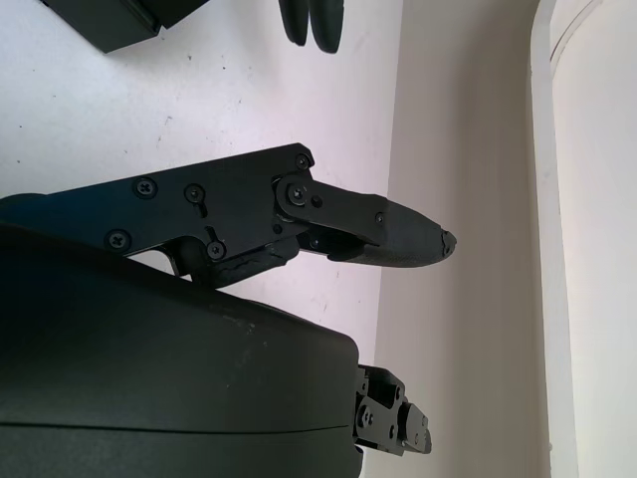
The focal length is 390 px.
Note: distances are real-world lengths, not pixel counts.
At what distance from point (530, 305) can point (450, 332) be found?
134 millimetres

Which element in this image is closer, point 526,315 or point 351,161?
point 351,161

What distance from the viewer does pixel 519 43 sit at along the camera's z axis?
72.6 centimetres

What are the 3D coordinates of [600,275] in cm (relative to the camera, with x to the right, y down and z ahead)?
(43.8, 5.7, 62.2)

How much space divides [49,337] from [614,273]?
75.2cm

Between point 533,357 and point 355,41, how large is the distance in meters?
0.52

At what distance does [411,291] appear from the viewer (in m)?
0.69

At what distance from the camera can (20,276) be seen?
0.160 feet

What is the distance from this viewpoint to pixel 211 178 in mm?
81

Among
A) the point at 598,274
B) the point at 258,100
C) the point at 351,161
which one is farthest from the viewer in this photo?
the point at 598,274

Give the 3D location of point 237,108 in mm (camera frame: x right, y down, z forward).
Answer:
(-63, -92, 274)

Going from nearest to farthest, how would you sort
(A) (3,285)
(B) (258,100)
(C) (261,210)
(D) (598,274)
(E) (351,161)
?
(A) (3,285) → (C) (261,210) → (B) (258,100) → (E) (351,161) → (D) (598,274)

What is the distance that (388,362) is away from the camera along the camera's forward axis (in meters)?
0.67

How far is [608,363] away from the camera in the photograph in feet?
1.94

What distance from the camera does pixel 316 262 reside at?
37.9 centimetres

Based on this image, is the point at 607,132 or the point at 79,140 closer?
the point at 79,140

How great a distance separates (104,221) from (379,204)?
0.214 ft

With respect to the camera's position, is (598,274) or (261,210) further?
(598,274)

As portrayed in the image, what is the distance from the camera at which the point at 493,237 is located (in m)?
0.67

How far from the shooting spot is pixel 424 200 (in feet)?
2.35

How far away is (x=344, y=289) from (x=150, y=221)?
0.37 meters

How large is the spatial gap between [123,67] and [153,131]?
0.03 metres

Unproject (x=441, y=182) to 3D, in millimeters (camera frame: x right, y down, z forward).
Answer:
(208, -104, 715)
